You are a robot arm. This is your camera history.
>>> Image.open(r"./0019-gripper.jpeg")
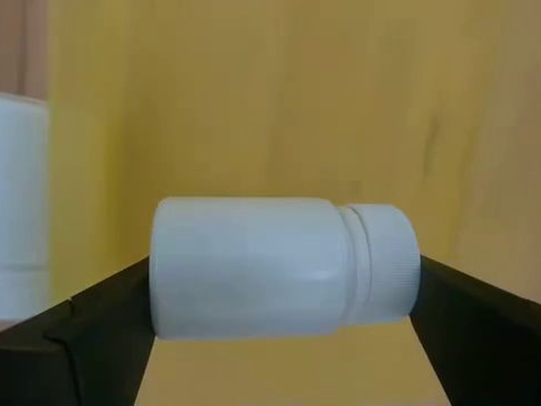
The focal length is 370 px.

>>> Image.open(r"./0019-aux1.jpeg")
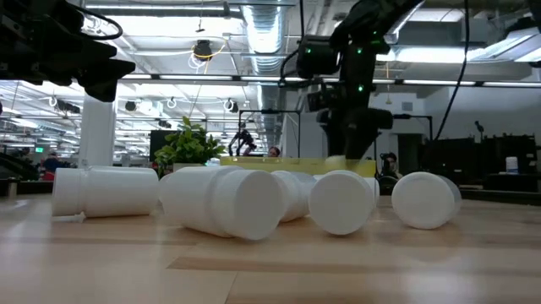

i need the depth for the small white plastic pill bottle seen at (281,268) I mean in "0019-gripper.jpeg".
Close to 89 mm.
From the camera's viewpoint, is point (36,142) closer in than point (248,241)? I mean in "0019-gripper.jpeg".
No
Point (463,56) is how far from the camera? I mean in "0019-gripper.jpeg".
It's 174 mm away.
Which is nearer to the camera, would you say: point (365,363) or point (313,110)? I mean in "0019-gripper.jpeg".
Point (313,110) sits closer.
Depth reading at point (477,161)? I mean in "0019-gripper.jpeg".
188 mm, roughly.
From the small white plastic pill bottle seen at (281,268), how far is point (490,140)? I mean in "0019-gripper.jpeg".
approx 152 mm
